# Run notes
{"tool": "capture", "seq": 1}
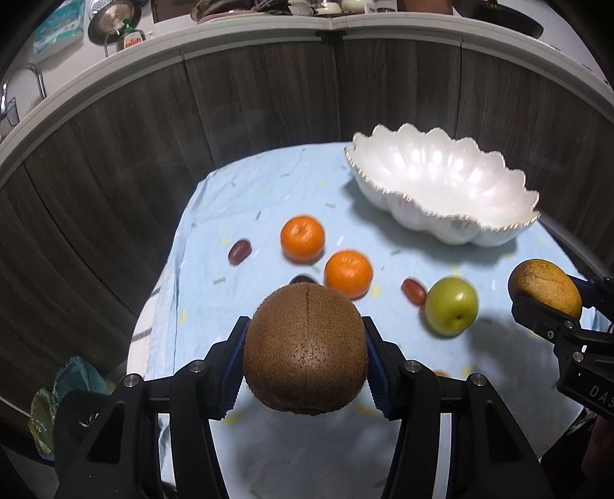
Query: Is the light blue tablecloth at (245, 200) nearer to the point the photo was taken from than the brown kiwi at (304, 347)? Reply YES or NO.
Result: NO
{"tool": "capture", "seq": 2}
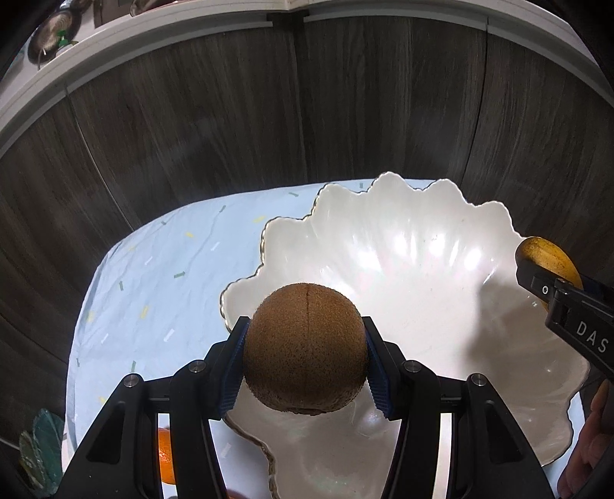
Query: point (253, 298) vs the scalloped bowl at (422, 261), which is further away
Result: the scalloped bowl at (422, 261)
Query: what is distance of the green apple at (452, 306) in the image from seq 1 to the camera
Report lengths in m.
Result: 0.153m
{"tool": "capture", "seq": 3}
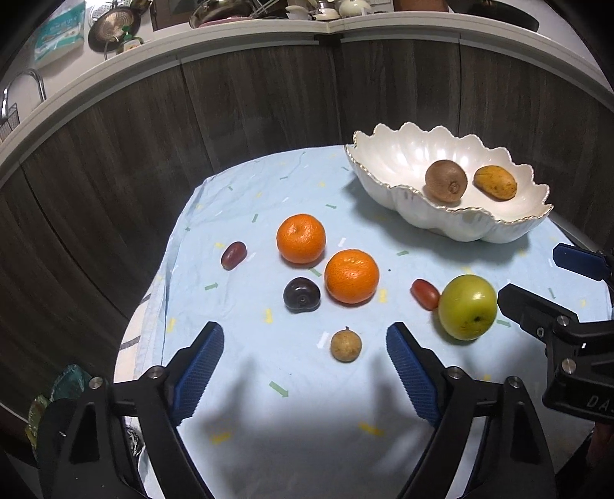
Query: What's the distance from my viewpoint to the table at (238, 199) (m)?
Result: 0.337m
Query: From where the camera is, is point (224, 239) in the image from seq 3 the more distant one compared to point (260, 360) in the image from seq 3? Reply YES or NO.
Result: YES
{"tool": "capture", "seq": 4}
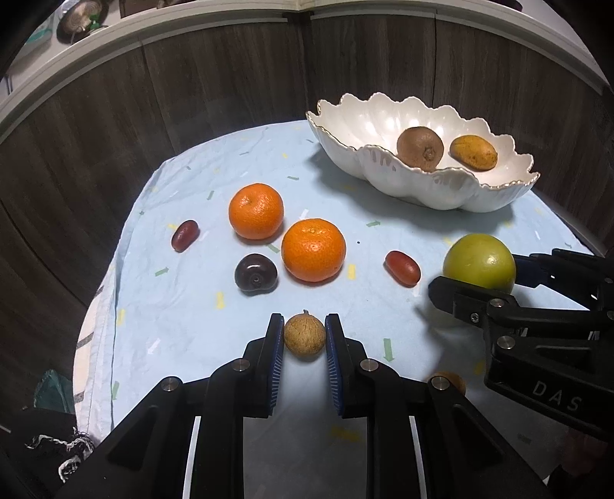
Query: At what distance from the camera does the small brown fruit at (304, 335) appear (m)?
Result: 0.110m
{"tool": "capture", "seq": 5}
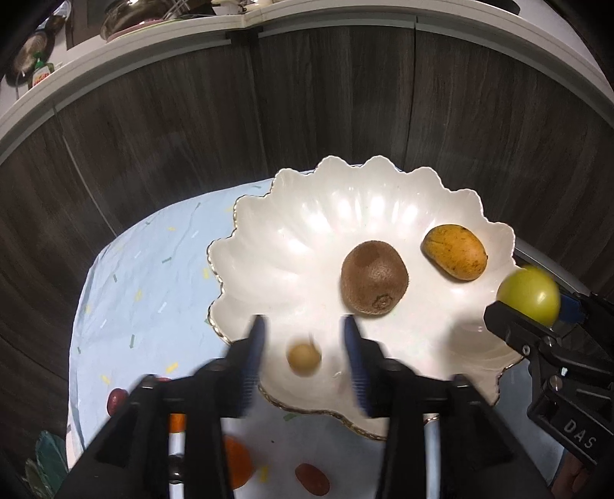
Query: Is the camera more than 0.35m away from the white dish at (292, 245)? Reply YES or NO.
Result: NO
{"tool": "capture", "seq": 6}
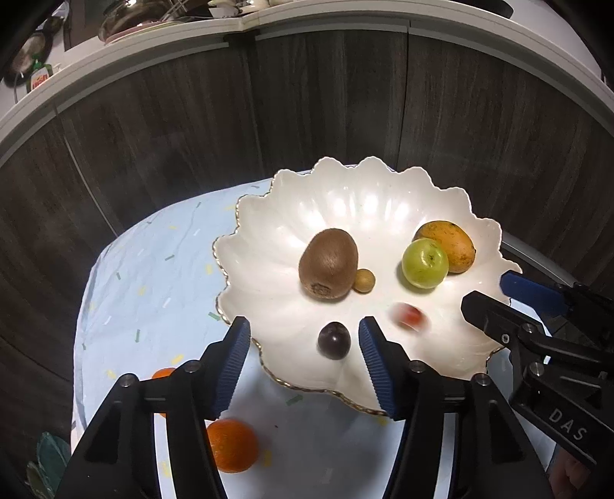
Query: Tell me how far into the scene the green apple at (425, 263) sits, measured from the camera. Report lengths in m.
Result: 0.195m
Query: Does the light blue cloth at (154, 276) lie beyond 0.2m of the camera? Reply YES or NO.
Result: YES
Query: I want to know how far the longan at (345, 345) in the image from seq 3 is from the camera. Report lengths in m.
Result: 0.148m
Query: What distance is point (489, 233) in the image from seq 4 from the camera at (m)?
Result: 0.181m
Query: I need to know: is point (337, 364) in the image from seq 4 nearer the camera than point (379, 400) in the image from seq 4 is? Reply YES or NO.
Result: NO
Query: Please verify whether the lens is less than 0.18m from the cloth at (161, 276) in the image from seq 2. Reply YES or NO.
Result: NO
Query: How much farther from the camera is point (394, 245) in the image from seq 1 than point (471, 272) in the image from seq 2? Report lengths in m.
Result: 0.063m
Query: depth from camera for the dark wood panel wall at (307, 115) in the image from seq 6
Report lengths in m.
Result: 0.456m
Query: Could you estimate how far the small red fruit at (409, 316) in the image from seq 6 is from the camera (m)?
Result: 0.192m
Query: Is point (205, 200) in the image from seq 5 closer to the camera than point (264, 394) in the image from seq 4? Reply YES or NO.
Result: NO
